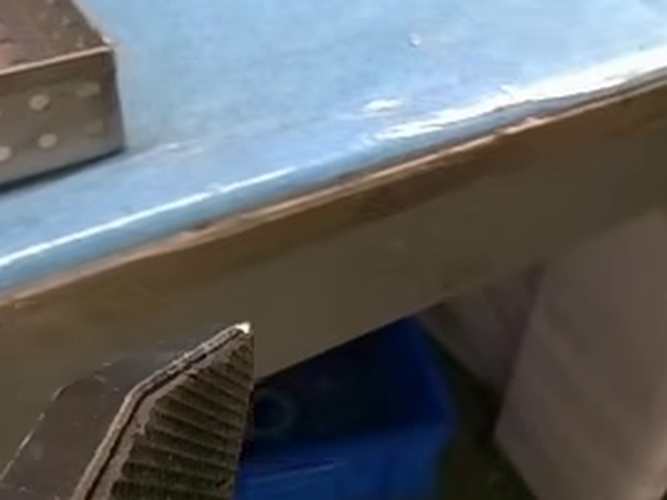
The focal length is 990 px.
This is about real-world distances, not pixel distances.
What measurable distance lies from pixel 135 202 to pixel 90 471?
262 millimetres

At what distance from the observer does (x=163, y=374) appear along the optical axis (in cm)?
8.9

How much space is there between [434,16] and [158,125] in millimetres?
136

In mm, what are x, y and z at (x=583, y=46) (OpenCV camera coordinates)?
(108, -88, 417)

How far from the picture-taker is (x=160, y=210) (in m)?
0.330

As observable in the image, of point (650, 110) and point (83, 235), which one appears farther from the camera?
point (650, 110)

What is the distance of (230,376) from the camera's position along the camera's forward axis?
0.332ft

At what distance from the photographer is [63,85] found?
1.036 feet

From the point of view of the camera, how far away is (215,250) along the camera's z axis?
13.33 inches

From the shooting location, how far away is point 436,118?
1.223ft

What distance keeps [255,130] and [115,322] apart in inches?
3.25

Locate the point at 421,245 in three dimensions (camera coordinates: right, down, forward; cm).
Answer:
(3.8, -0.2, 41.8)

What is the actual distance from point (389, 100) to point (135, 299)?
0.395ft

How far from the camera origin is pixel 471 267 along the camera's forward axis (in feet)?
1.529

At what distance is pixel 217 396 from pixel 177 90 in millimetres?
289

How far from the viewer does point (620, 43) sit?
422 mm

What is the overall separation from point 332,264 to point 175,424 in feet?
0.981

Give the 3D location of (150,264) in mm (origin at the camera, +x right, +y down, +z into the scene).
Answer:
(-58, 5, 328)

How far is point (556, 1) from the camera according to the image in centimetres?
44.4
